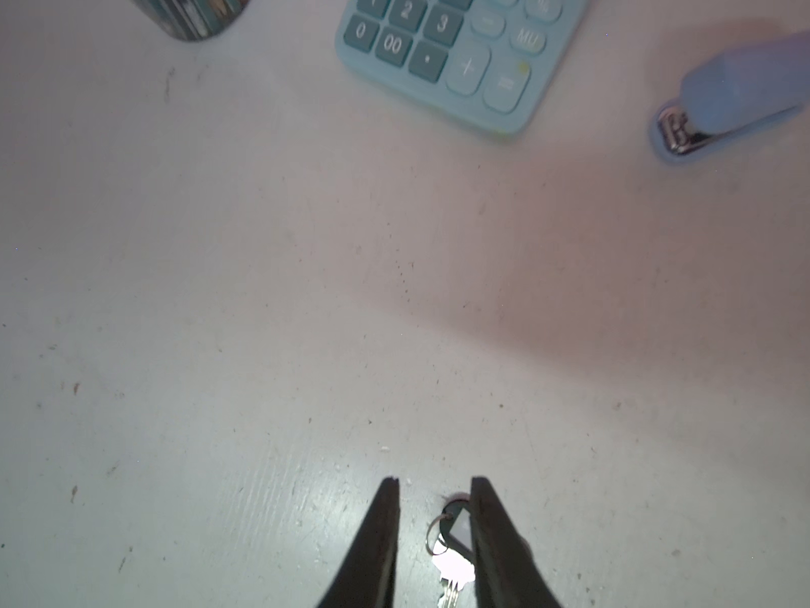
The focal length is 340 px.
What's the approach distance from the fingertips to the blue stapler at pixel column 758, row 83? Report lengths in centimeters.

9.0 cm

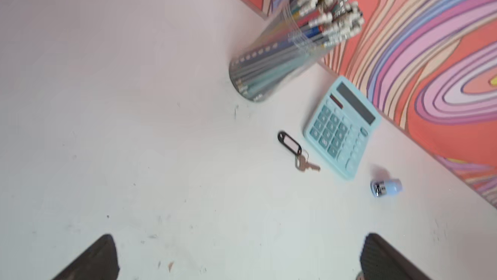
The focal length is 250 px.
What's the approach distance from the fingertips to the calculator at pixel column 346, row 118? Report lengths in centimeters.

34.4 cm

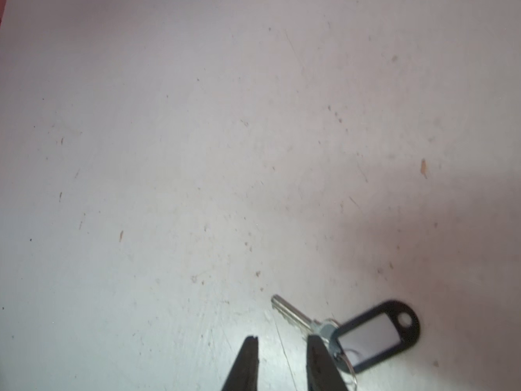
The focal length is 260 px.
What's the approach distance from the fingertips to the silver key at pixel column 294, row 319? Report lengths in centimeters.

4.9 cm

